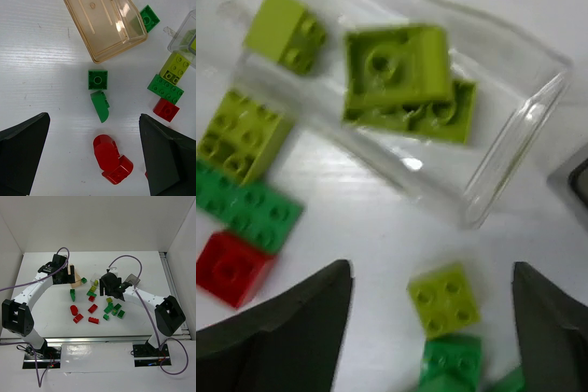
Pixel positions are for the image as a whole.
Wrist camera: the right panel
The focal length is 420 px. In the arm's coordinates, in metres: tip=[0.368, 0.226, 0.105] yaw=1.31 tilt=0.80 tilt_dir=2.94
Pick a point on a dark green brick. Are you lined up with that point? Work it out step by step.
Dark green brick: at (239, 205)
Where the gripper would land if lowered vertically: (447, 239)
Gap right in the picture ≈ -0.113 m
Gap up in the picture ≈ 0.020 m
Picture right, in the arm's axes = (cos(yaw), sin(yaw)) = (cos(1.31), sin(1.31)) = (0.258, 0.966)
Picture up, in the arm's axes = (-sin(yaw), cos(yaw)) = (-0.966, 0.258)
Move = gap right × picture right + gap up × picture up = -0.113 × (0.258, 0.966) + 0.020 × (-0.966, 0.258) = (-0.048, -0.104) m
Target = tip + move = (0.368, 0.226) + (-0.048, -0.104) = (0.320, 0.122) m
Length of the move = √((-0.048)² + (-0.104)²) = 0.115 m
Lined up (within 0.02 m)? 0.115 ≥ 0.02, so no
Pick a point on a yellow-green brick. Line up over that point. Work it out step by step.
Yellow-green brick: at (239, 136)
Where the gripper would land if lowered vertically: (447, 239)
Gap right in the picture ≈ -0.106 m
Gap up in the picture ≈ 0.056 m
Picture right, in the arm's axes = (cos(yaw), sin(yaw)) = (cos(1.31), sin(1.31)) = (0.258, 0.966)
Picture up, in the arm's axes = (-sin(yaw), cos(yaw)) = (-0.966, 0.258)
Move = gap right × picture right + gap up × picture up = -0.106 × (0.258, 0.966) + 0.056 × (-0.966, 0.258) = (-0.081, -0.088) m
Target = tip + move = (0.368, 0.226) + (-0.081, -0.088) = (0.287, 0.138) m
Length of the move = √((-0.081)² + (-0.088)²) = 0.120 m
Lined up to begin with (within 0.02 m)? 0.120 ≥ 0.02, so no
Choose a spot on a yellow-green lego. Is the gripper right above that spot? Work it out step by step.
Yellow-green lego: at (447, 299)
Where the gripper would land if lowered vertically: (447, 239)
Gap right in the picture ≈ 0.002 m
Gap up in the picture ≈ -0.030 m
Picture right, in the arm's axes = (cos(yaw), sin(yaw)) = (cos(1.31), sin(1.31)) = (0.258, 0.966)
Picture up, in the arm's axes = (-sin(yaw), cos(yaw)) = (-0.966, 0.258)
Move = gap right × picture right + gap up × picture up = 0.002 × (0.258, 0.966) + (-0.030) × (-0.966, 0.258) = (0.029, -0.006) m
Target = tip + move = (0.368, 0.226) + (0.029, -0.006) = (0.397, 0.220) m
Length of the move = √(0.029² + (-0.006)²) = 0.030 m
Lined up (within 0.02 m)? 0.030 ≥ 0.02, so no
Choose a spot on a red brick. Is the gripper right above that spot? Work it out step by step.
Red brick: at (228, 269)
Where the gripper would land if lowered vertically: (447, 239)
Gap right in the picture ≈ -0.115 m
Gap up in the picture ≈ -0.015 m
Picture right, in the arm's axes = (cos(yaw), sin(yaw)) = (cos(1.31), sin(1.31)) = (0.258, 0.966)
Picture up, in the arm's axes = (-sin(yaw), cos(yaw)) = (-0.966, 0.258)
Move = gap right × picture right + gap up × picture up = -0.115 × (0.258, 0.966) + (-0.015) × (-0.966, 0.258) = (-0.015, -0.115) m
Target = tip + move = (0.368, 0.226) + (-0.015, -0.115) = (0.353, 0.111) m
Length of the move = √((-0.015)² + (-0.115)²) = 0.116 m
Lined up (within 0.02 m)? 0.116 ≥ 0.02, so no
